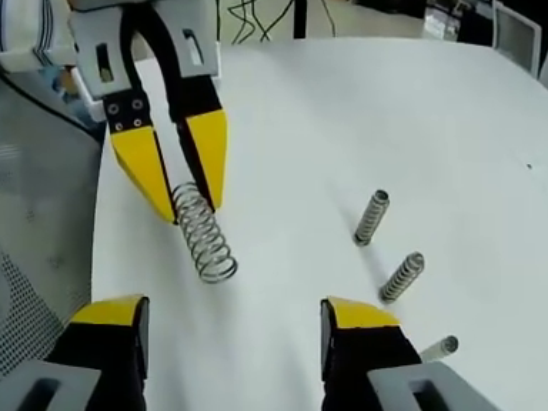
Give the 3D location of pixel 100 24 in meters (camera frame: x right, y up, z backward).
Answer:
(-0.093, 0.098, -0.124)

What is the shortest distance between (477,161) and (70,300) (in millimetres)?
507

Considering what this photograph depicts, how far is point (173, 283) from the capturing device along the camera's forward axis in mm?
227

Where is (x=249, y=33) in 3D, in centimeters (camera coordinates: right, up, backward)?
(-6.9, 56.8, -88.8)

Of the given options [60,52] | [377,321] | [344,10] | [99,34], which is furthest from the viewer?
[344,10]

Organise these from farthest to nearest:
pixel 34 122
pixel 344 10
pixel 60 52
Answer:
pixel 344 10 → pixel 34 122 → pixel 60 52

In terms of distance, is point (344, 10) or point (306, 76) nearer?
point (306, 76)

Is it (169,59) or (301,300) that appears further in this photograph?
(301,300)

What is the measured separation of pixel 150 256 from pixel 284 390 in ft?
0.51

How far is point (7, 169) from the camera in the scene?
0.20 m

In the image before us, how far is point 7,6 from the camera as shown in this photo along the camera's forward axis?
5.22 inches

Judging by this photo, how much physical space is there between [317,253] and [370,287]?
5.4cm

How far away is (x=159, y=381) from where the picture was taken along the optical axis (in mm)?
175

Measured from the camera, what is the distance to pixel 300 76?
469mm

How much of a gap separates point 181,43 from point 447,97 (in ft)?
1.65

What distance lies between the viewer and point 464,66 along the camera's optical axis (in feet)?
1.96

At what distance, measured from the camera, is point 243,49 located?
1.793 ft

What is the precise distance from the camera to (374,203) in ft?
0.73

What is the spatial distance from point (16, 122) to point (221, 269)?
27.4 centimetres

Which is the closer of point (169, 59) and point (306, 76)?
point (169, 59)

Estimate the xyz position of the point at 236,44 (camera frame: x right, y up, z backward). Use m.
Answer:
(-0.071, 0.330, -0.558)

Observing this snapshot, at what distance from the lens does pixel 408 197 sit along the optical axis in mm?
303

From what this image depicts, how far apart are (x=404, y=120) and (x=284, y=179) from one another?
0.726 feet
